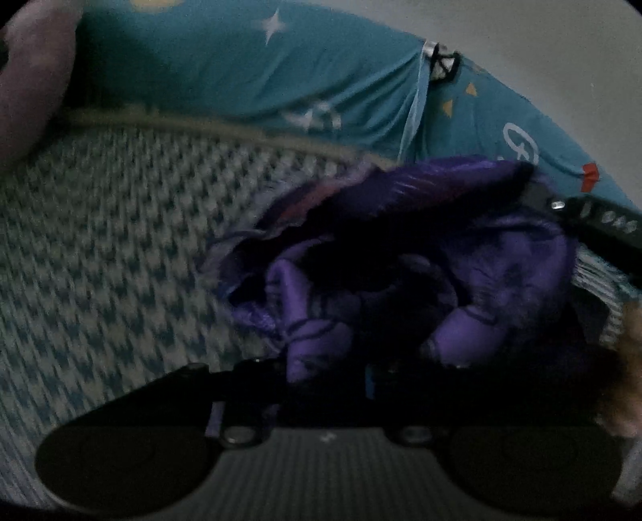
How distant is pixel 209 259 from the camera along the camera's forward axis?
0.218 metres

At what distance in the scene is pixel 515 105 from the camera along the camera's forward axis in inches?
11.88

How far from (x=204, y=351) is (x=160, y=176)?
178 mm

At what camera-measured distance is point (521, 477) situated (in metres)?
0.042

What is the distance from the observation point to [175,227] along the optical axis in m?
0.223

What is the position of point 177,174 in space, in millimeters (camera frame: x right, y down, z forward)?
(-144, -98, 254)

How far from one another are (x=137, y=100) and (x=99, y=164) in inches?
4.84

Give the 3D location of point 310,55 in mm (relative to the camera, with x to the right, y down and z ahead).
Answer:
(-19, -251, 274)

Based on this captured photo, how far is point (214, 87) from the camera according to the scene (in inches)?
11.46

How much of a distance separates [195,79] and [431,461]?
40.3 centimetres

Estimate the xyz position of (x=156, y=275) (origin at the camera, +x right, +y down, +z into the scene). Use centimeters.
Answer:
(-12.7, 0.0, 19.8)

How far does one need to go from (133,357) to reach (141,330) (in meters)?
0.020

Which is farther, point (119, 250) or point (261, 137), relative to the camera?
point (261, 137)

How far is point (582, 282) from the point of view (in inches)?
14.66

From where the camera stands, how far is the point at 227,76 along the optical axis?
0.284m

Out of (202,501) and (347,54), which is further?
(347,54)

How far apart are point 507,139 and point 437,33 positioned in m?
0.182

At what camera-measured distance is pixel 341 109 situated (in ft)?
1.026

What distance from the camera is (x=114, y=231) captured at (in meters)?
0.204

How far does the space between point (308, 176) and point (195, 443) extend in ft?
0.923

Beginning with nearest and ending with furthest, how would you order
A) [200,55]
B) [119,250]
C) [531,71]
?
[119,250] → [200,55] → [531,71]

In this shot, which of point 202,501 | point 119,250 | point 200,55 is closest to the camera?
point 202,501

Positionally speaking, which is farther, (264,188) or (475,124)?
(475,124)
